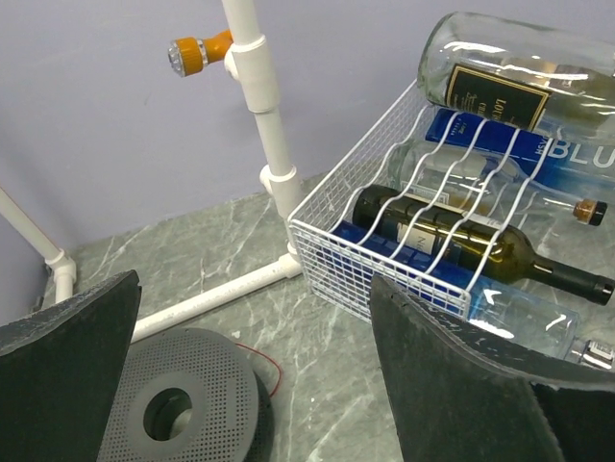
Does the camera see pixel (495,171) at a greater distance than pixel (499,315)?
yes
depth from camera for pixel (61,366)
approximately 8.8 cm
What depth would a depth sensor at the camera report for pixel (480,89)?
approximately 37.3 cm
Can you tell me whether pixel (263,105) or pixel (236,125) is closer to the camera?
pixel (263,105)
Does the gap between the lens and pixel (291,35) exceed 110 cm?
no
